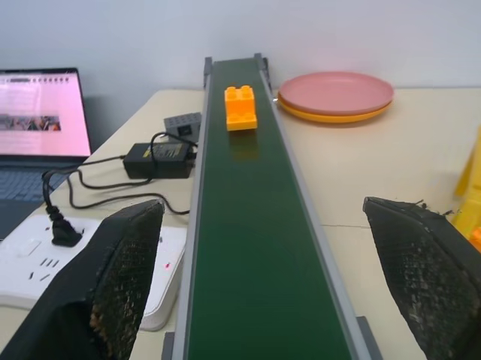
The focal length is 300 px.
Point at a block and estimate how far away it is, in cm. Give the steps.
Pixel: (240, 108)
Opposite edges: (224, 110), (256, 106)
Size in the image = √((256 − 224)² + (110 − 106)²) = 32 px
True size ≈ 3.7 cm
Depth = focal length × true size / size in the image = 300 × 3.7 / 32 = 34.7 cm
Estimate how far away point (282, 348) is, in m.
0.150
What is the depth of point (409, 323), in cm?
7.6
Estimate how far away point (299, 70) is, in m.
0.634
